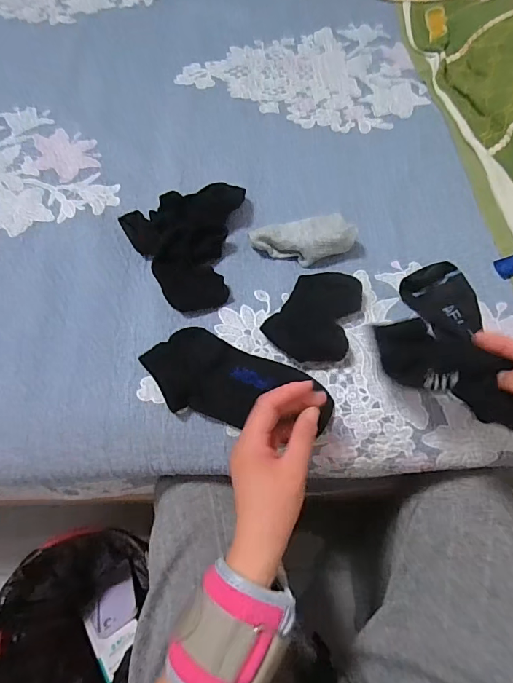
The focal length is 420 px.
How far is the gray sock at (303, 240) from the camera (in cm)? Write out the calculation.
Edges: (253, 248), (356, 229)
True span ~ 13.0 cm
Span in the image = sqrt((356 - 253)**2 + (248 - 229)**2) = 105 px
Distance from the camera = focal length * true span / span in the image = 420 * 13.0 / 105 = 52.0 cm
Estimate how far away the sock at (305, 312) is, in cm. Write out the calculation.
Edges: (260, 330), (361, 284)
True span ~ 12.6 cm
Span in the image = sqrt((361 - 260)**2 + (330 - 284)**2) = 111 px
Distance from the camera = focal length * true span / span in the image = 420 * 12.6 / 111 = 47.7 cm
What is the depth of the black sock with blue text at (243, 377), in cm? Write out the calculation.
Edges: (144, 352), (324, 430)
True span ~ 20.2 cm
Span in the image = sqrt((324 - 144)**2 + (430 - 352)**2) = 196 px
Distance from the camera = focal length * true span / span in the image = 420 * 20.2 / 196 = 43.3 cm
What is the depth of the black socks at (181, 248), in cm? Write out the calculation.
Edges: (206, 185), (205, 311)
True span ~ 15.4 cm
Span in the image = sqrt((206 - 205)**2 + (311 - 185)**2) = 126 px
Distance from the camera = focal length * true span / span in the image = 420 * 15.4 / 126 = 51.3 cm
